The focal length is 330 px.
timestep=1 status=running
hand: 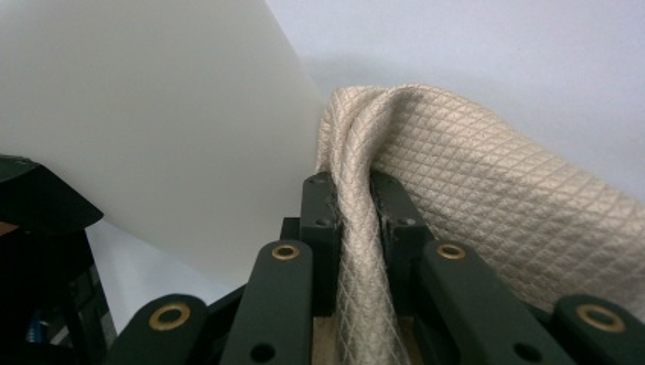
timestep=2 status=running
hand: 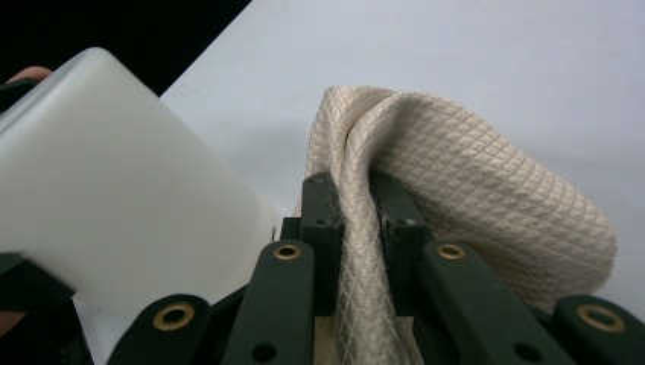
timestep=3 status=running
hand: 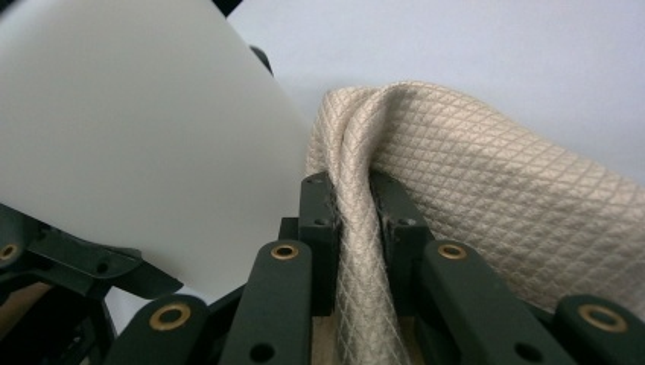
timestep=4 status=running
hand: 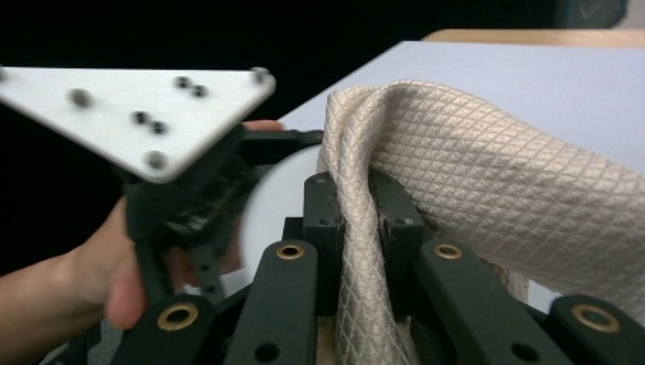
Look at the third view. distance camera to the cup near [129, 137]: 114 mm.
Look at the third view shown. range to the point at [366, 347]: 67 mm.
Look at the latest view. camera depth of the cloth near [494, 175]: 89 mm.
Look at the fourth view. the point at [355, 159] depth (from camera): 94 mm.
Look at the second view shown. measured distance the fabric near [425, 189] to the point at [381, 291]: 40 mm.
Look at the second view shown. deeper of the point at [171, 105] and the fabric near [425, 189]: The point at [171, 105].
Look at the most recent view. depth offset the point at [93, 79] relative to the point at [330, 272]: 34 mm.
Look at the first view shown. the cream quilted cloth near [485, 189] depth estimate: 88 mm.
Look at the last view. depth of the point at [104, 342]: 1155 mm.
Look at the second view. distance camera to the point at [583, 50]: 159 mm.
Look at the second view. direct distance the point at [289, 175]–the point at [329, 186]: 127 mm.
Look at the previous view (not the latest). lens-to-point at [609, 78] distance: 128 mm.
